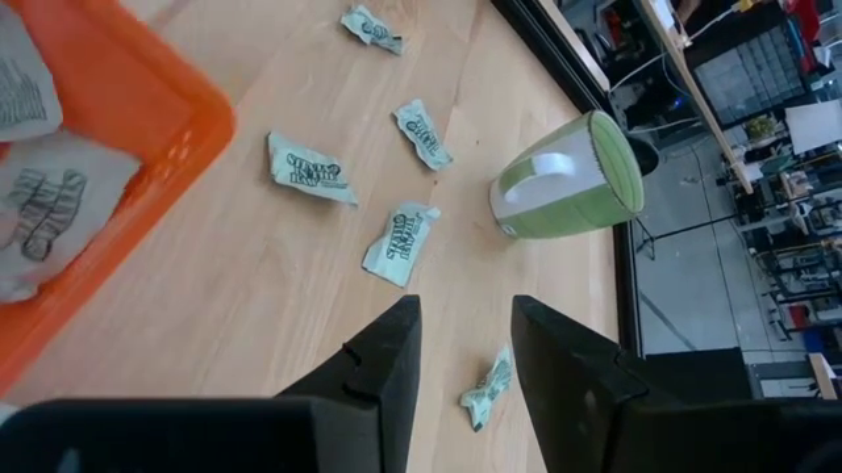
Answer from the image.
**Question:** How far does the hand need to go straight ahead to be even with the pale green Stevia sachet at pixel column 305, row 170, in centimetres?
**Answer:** About 14.5 cm.

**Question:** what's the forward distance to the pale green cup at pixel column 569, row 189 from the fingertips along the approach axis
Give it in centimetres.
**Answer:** 20.3 cm along the approach axis.

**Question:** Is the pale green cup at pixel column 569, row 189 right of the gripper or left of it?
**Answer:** Should be right.

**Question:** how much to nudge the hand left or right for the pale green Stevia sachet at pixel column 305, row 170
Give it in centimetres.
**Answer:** For the pale green Stevia sachet at pixel column 305, row 170: 7.7 cm left.

